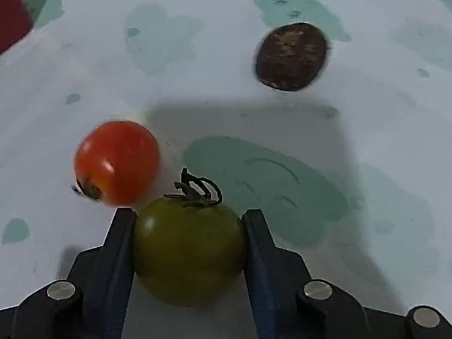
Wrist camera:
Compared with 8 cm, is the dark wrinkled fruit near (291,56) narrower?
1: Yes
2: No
1
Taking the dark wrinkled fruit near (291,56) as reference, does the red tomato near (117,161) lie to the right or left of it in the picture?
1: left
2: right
1
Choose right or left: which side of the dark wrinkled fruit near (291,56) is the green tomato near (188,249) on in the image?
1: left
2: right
1
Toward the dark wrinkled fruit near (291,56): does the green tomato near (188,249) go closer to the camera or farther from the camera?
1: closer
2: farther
2
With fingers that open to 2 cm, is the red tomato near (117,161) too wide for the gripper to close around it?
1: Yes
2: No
1
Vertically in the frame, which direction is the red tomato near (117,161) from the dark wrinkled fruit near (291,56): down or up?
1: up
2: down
2
